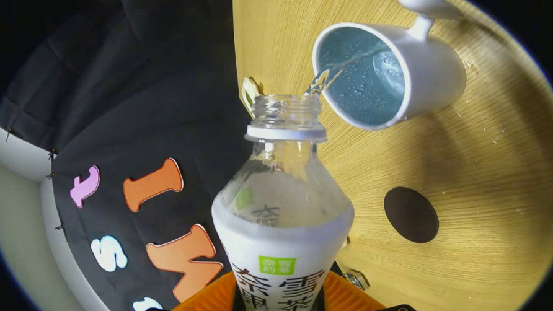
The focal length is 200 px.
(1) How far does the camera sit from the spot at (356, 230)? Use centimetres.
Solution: 43.1 centimetres
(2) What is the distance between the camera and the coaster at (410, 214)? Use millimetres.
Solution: 258 millimetres
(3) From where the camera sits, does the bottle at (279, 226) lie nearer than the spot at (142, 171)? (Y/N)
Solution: Y
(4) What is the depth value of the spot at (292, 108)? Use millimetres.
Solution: 75 millimetres
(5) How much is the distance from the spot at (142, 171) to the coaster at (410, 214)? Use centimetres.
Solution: 95.7 centimetres
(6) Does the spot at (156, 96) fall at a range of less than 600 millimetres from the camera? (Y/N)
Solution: N
